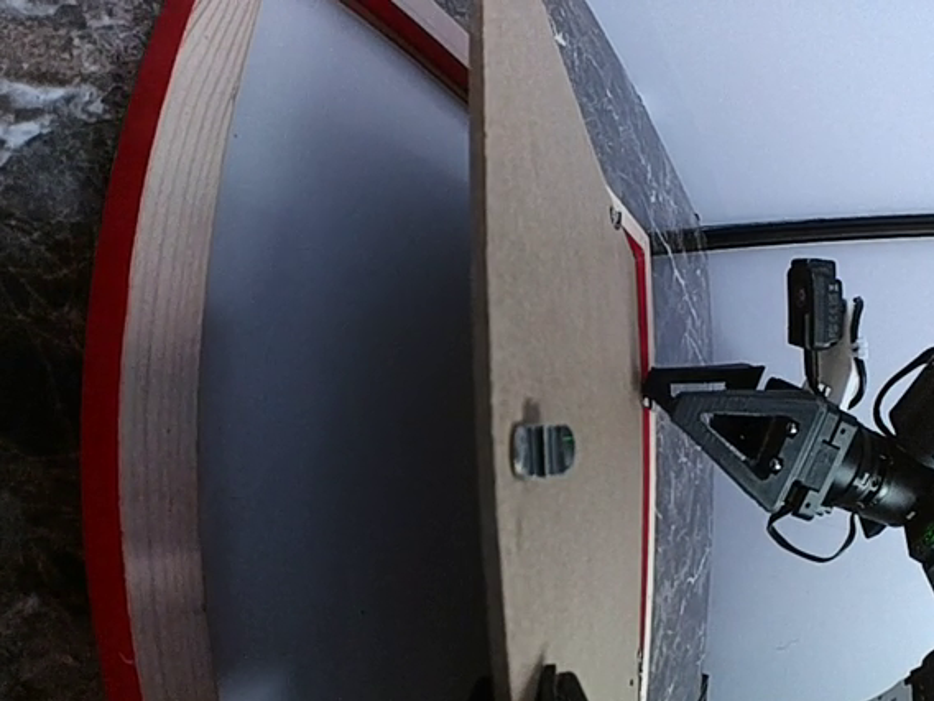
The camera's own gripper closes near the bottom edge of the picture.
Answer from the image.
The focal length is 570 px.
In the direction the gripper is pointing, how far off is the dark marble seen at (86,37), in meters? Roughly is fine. Something like 0.03 meters.
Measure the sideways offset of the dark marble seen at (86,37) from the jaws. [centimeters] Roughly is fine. Close to 9 centimeters left.
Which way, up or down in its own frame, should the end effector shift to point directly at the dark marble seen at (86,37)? Shift up.
